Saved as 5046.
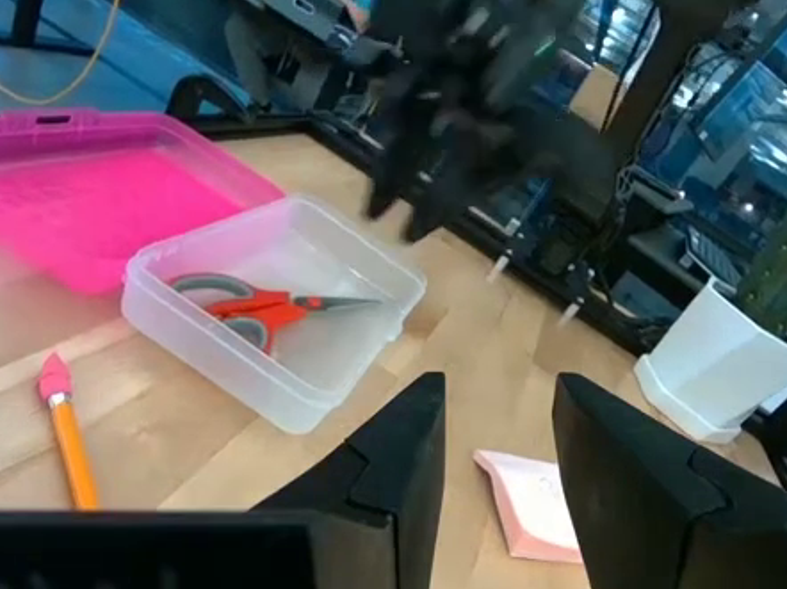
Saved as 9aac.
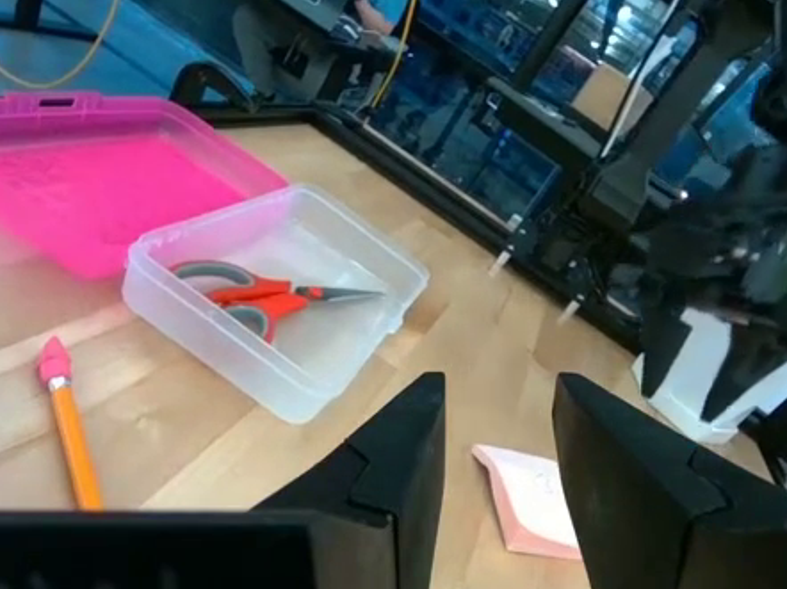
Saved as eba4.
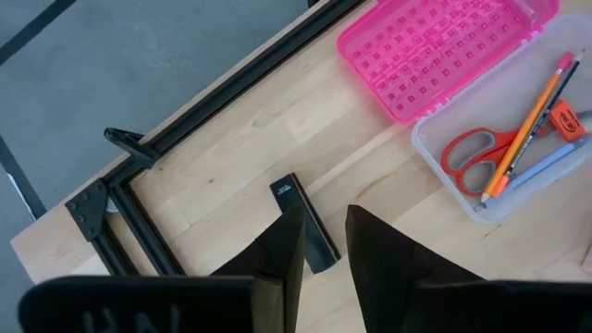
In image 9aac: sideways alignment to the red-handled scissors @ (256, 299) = left by 13.3 cm
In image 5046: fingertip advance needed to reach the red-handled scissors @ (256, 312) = 25.0 cm
